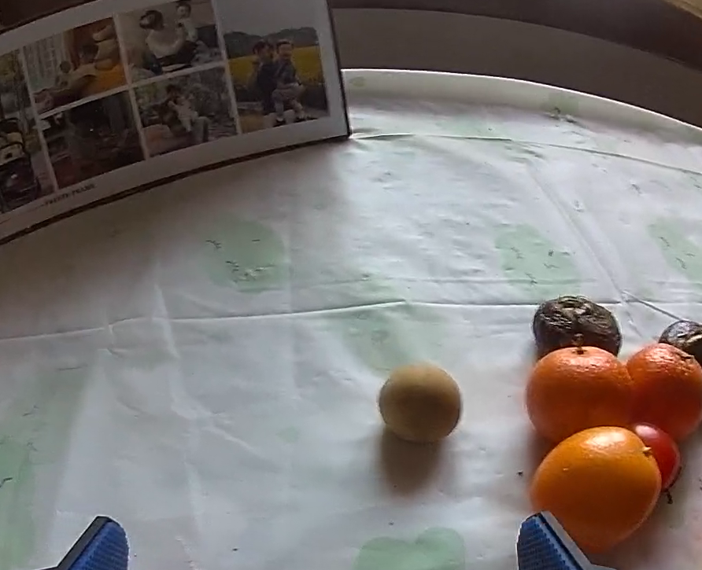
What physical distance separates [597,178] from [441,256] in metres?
0.182

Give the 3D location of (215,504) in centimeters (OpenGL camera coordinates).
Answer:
(-4.4, -7.0, -14.1)

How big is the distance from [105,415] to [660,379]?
21.3 cm

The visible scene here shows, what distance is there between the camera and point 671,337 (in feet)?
0.600

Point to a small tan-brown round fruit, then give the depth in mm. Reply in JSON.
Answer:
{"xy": [419, 403], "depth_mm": 152}

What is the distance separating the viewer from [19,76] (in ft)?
0.789

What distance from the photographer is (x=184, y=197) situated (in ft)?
0.958

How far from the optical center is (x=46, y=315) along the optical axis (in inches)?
8.34

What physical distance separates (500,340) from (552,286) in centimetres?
5.4

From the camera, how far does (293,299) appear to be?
0.218m

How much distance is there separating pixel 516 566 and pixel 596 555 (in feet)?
0.100

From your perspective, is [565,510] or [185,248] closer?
[565,510]

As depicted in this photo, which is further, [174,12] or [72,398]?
[174,12]

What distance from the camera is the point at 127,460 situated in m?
0.152

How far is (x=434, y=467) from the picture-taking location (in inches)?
6.04

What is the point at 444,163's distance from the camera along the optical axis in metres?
0.329

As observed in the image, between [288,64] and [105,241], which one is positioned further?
[288,64]

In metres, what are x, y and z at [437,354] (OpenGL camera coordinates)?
(0.035, -0.027, -0.194)
